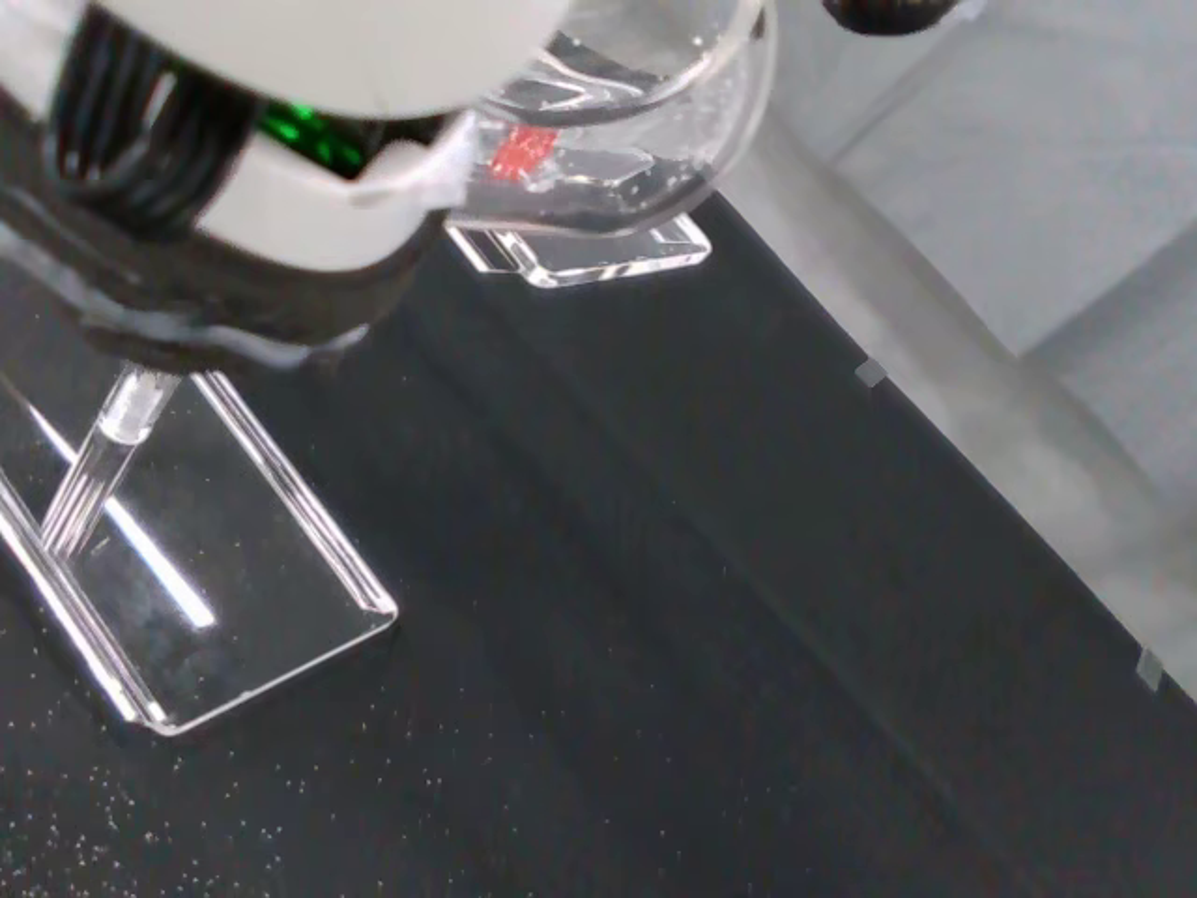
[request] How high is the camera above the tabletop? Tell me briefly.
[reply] It's 29.3 cm up.
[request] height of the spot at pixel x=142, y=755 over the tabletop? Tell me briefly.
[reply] Its height is 0.0 cm.
